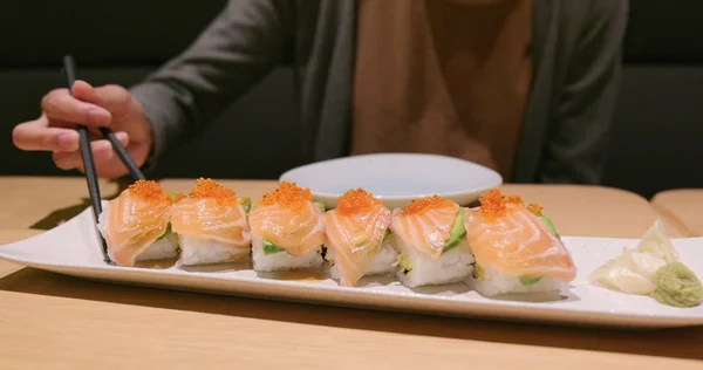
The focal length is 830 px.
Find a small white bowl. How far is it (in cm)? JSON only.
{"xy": [395, 177], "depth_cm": 64.1}
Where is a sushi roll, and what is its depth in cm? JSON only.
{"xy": [514, 248], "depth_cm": 41.3}
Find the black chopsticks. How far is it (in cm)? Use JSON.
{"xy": [89, 156], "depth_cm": 54.3}
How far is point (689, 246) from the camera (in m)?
0.470
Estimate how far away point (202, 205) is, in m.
0.462
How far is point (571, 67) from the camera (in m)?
0.833
